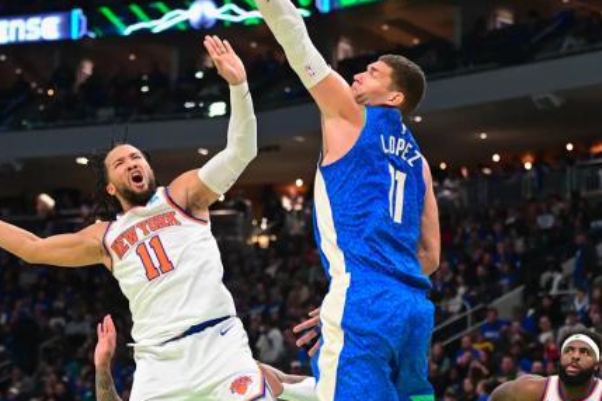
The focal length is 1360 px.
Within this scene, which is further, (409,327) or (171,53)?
(171,53)

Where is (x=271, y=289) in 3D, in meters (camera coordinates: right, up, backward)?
(-0.61, -1.85, -28.38)

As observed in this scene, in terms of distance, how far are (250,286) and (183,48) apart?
11328 mm

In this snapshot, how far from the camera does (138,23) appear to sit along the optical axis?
36.5 metres

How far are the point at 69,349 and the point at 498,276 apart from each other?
953cm

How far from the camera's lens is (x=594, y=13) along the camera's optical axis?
28.2 meters

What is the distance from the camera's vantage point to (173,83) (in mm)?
36343

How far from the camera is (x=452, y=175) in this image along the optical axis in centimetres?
3695

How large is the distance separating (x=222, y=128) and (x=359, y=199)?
26.9 m

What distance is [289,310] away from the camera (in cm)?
2649

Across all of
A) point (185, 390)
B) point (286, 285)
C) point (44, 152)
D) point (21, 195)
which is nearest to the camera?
point (185, 390)

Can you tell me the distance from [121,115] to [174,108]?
54.7 inches

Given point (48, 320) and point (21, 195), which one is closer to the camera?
point (48, 320)

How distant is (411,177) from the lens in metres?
5.95

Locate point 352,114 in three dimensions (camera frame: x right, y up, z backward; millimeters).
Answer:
(220, 366, -5774)

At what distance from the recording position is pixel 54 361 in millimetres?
28493

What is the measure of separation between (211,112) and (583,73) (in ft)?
31.6

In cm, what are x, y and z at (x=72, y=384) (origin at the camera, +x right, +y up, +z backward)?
(-437, -352, -2619)

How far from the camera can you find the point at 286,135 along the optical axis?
104 ft

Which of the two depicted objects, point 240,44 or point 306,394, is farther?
point 240,44

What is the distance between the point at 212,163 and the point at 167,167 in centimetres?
2871

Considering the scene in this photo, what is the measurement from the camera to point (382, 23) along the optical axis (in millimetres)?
34943

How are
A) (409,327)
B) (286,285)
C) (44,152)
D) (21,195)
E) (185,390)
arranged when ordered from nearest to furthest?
(409,327), (185,390), (286,285), (44,152), (21,195)
